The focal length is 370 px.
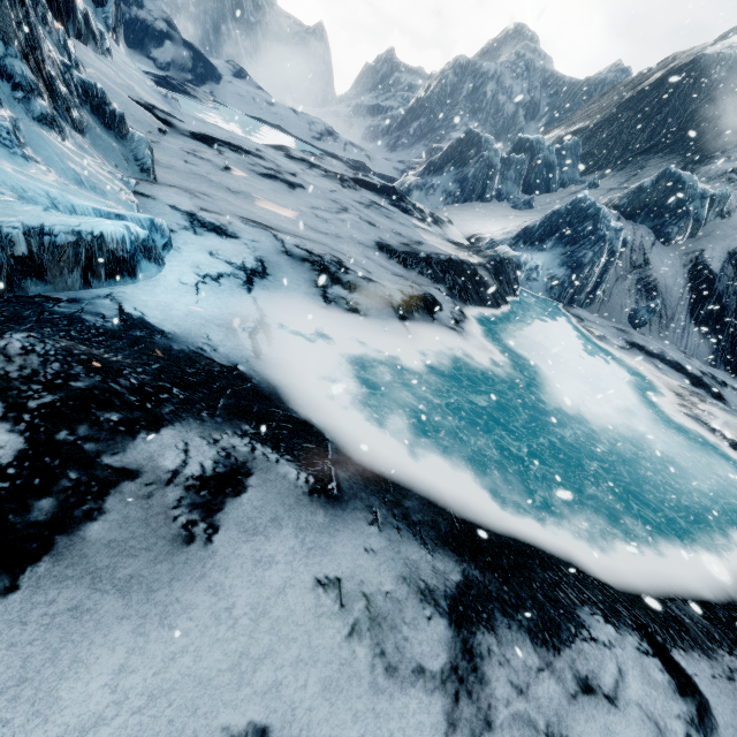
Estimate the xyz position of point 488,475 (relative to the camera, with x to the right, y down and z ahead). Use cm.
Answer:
(186, 165, 570)

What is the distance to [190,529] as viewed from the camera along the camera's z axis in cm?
263

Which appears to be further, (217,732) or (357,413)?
(357,413)

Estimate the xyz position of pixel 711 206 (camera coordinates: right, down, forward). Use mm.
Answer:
(25683, -12129, 27625)

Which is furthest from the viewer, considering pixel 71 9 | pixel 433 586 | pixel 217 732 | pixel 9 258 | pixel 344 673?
pixel 71 9

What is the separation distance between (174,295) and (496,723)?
19.8ft

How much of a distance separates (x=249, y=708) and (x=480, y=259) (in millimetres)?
18172

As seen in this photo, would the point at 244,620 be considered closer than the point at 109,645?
No

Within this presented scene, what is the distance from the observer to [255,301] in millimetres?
6648

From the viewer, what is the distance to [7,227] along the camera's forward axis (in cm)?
400

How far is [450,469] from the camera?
538cm

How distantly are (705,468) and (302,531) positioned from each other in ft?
39.3

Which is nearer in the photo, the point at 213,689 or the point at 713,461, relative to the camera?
the point at 213,689

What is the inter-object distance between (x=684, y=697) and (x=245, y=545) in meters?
4.07

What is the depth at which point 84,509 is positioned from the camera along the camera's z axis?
7.78ft

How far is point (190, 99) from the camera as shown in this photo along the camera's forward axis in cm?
3059

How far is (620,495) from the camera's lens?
6926 mm

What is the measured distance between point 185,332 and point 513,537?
16.0ft

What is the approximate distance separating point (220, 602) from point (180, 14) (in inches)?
3924

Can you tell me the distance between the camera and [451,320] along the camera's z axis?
403 inches

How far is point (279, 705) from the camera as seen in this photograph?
2139mm

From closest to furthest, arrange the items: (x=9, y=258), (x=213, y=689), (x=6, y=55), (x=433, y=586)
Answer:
1. (x=213, y=689)
2. (x=433, y=586)
3. (x=9, y=258)
4. (x=6, y=55)

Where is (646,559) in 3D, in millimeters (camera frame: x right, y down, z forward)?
(4110, 2816, 5445)
